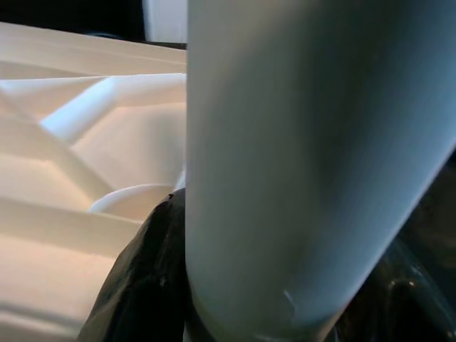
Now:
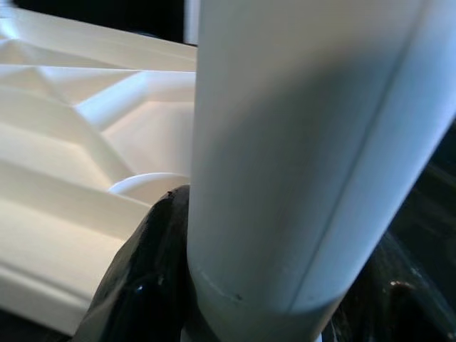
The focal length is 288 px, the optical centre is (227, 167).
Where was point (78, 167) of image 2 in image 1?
[52, 187]
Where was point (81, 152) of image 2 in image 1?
[53, 170]
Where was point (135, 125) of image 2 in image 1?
[107, 135]
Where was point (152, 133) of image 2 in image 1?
[126, 141]
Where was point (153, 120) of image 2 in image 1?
[125, 128]
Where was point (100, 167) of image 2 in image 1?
[76, 184]
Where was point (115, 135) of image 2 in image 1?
[87, 147]
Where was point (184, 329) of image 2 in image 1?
on the gripper
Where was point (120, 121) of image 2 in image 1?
[90, 132]
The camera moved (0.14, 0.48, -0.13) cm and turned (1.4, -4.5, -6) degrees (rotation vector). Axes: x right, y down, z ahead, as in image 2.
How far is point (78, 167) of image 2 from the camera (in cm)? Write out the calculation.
In image 1: (52, 187)
Lens distortion: small
With the camera's turn undone = (52, 187) rotated by (-1.4, 4.5, 6) degrees = (80, 177)
Disparity in y = 177 − 167 = 10 px
Pixels from centre = 177 − 167 = 10 px
Depth = (focal length × move down − pixels from centre × move ahead) ÷ disparity = (288 × 0.48 − 10 × (-0.13)) ÷ 10 = (138.24 − (-1.3)) ÷ 10 = 139.54 ÷ 10 = 14.0 cm
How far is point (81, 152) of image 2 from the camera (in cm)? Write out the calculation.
In image 1: (53, 170)
Lens distortion: small
With the camera's turn undone = (53, 170) rotated by (-1.4, 4.5, 6) degrees = (83, 160)
Disparity in y = 160 − 152 = 8 px, too small to triangulate
Estimated depth ≈ 15.7 cm
